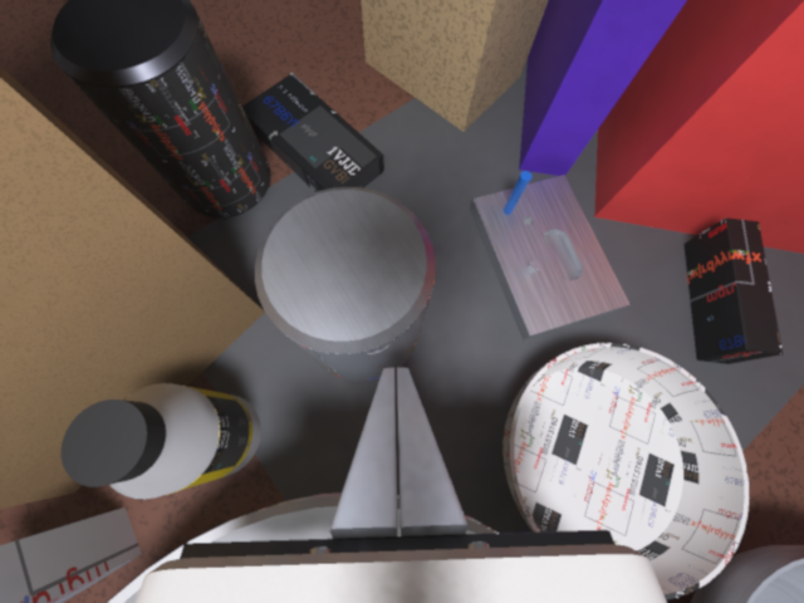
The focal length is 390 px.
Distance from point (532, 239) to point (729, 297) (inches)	5 inches
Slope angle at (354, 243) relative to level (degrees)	0°
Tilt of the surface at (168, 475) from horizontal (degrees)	61°
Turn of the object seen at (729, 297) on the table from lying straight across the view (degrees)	83°
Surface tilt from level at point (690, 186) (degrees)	90°
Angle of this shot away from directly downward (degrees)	18°
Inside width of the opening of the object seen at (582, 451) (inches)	5 inches
